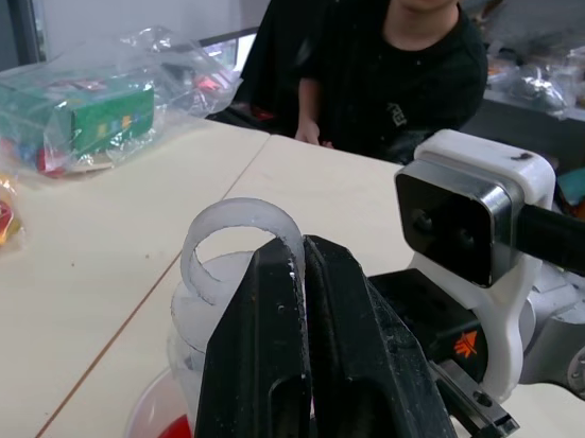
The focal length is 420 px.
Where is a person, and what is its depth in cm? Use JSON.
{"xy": [403, 48], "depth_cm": 85.9}
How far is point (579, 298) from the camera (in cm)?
20.6
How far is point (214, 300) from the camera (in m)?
0.111
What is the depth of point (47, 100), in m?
0.466
